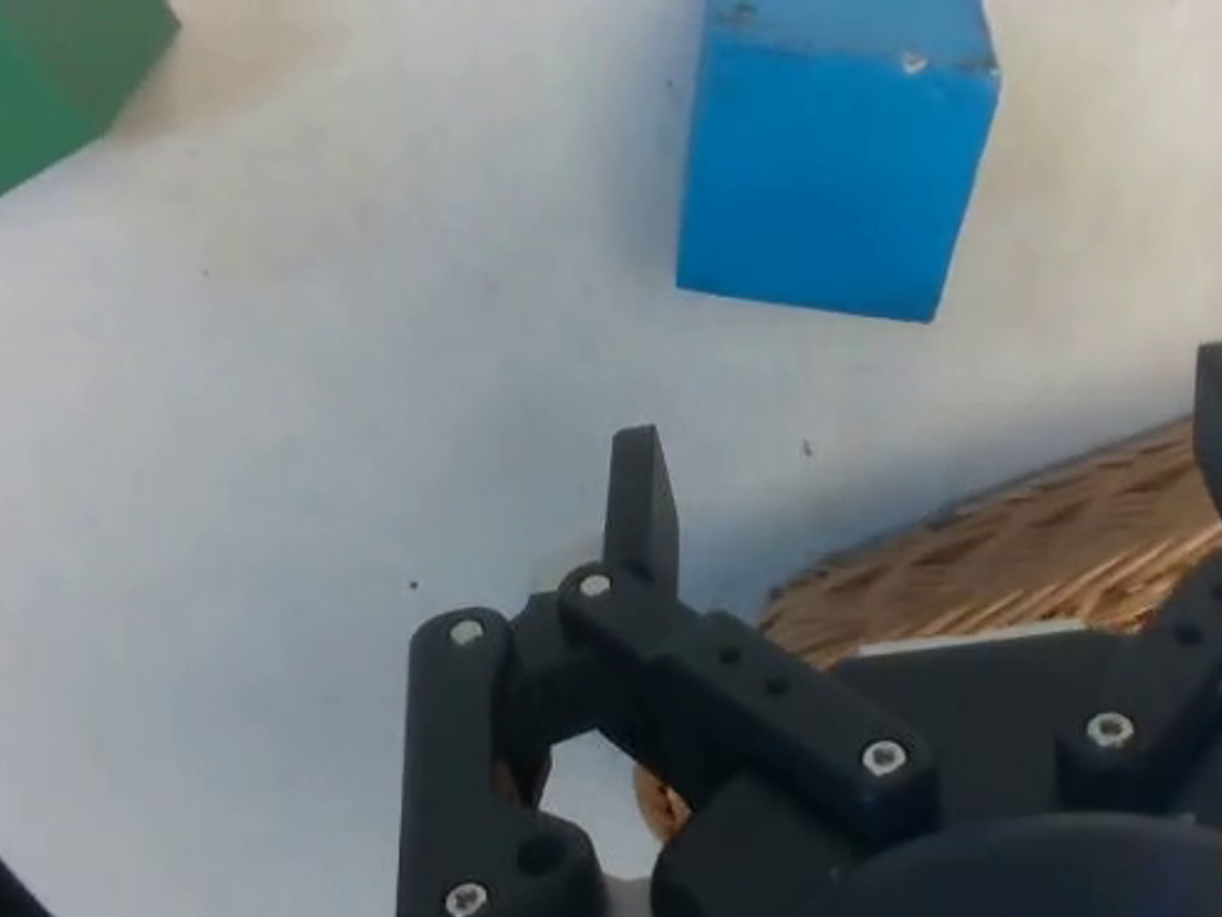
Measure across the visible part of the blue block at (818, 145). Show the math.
Real size ~ 5.0 cm
Opposite edges: (689, 129), (976, 165)
Apparent size = sqrt((976 - 689)**2 + (165 - 129)**2) = 289 px
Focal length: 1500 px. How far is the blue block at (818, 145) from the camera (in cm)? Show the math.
Depth = focal length * real size / apparent size = 1500 * 5.0 / 289 = 26.0 cm
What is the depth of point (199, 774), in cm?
46.2
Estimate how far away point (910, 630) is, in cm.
32.3
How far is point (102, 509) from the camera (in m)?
0.39
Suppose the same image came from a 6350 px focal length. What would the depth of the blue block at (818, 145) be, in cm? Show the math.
Depth = focal length * real size / apparent size = 6350 * 5.0 / 289 = 109.9 cm
